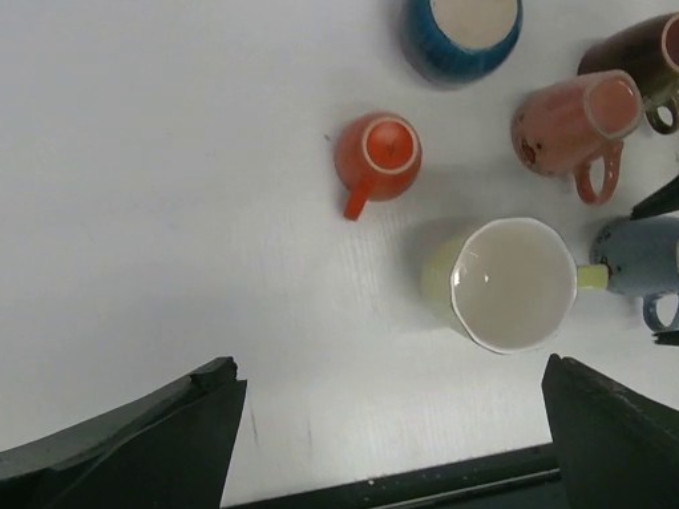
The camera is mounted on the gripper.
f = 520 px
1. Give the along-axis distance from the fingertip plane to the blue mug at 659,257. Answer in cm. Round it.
18
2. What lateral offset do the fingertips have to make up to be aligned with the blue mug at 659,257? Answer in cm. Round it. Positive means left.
-19
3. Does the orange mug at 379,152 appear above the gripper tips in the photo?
yes
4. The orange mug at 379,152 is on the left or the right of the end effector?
left
